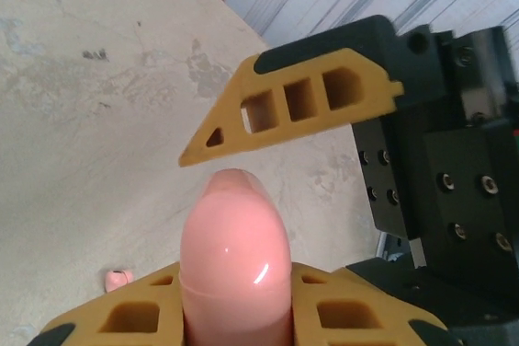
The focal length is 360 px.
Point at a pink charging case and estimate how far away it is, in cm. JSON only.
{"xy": [234, 235], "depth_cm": 6.2}
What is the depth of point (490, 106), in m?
0.10
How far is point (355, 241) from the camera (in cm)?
47.8
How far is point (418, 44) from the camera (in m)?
0.10
